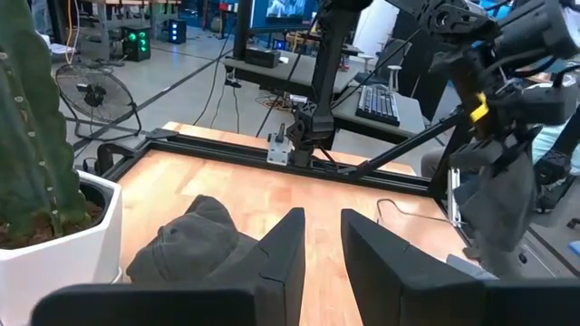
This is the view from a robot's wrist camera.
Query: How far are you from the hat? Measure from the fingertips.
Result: approx. 33.4 cm
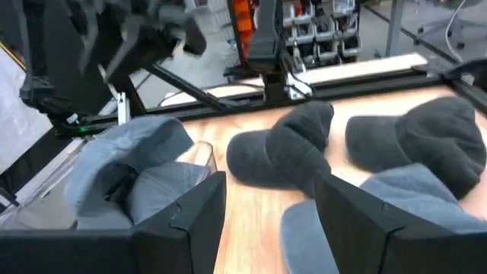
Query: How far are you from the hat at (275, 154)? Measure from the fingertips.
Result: approx. 28.9 cm
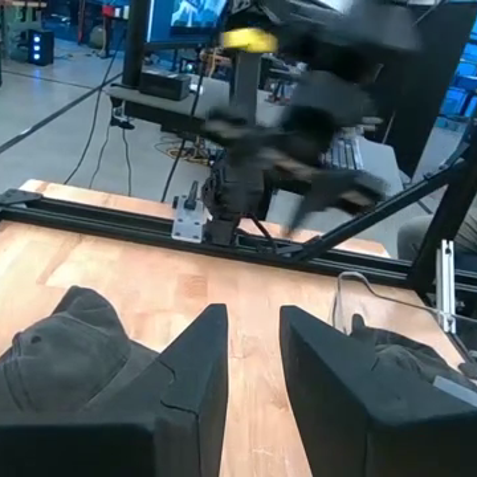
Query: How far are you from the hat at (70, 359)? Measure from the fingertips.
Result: approx. 33.5 cm
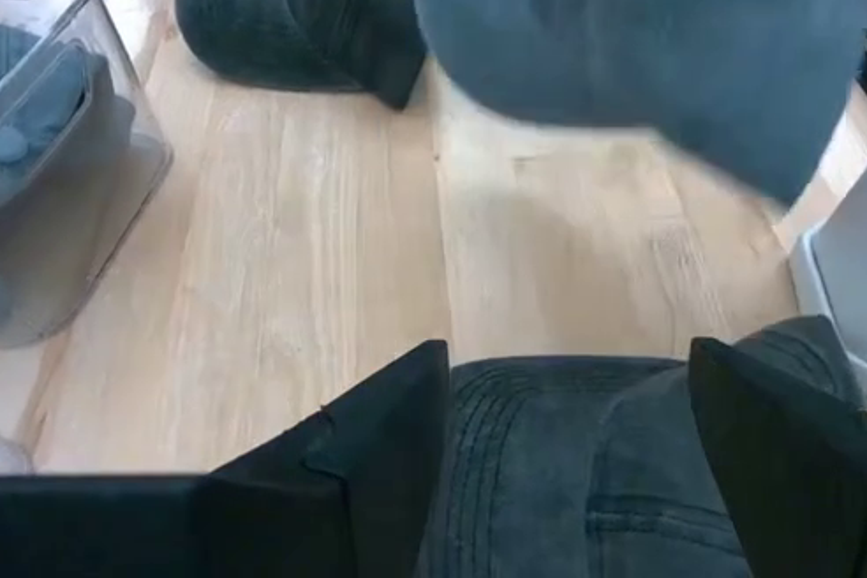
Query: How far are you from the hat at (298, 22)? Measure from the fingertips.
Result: approx. 33.7 cm
